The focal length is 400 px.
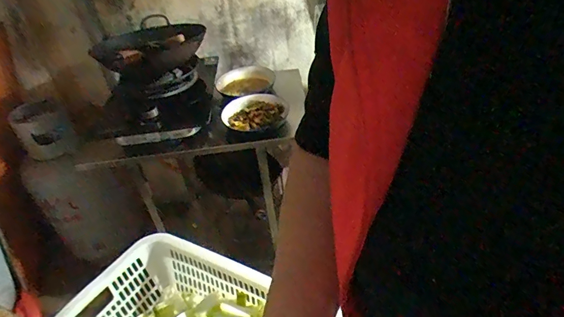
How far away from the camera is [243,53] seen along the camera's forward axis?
139.9cm

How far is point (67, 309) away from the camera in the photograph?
0.752m

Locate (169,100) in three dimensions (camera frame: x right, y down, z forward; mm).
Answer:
(-337, -175, 1191)

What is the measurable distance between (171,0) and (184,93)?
314 mm

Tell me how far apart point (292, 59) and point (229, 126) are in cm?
40.3

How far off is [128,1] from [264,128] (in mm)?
701

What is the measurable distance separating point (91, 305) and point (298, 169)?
62.6 centimetres

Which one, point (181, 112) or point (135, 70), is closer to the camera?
point (135, 70)

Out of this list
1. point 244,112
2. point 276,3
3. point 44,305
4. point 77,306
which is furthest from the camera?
point 44,305

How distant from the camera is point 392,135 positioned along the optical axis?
0.628 ft

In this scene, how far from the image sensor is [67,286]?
1482 mm

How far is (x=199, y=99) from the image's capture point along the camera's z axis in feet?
4.079

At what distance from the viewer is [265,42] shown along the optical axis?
1391mm

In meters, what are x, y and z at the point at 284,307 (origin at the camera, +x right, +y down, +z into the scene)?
(0.002, 0.117, 0.312)

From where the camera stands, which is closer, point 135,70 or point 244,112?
point 135,70

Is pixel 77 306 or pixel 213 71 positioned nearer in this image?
pixel 77 306

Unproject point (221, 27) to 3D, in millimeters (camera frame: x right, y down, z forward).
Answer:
(-206, -444, 1343)

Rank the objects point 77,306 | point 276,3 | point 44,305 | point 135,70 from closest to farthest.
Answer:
point 77,306
point 135,70
point 276,3
point 44,305

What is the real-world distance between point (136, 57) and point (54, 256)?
0.810 meters

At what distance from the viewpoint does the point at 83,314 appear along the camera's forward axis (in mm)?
784

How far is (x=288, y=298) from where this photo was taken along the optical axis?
1.034 feet

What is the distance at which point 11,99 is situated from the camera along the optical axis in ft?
4.219

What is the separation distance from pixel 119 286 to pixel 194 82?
63.8 centimetres
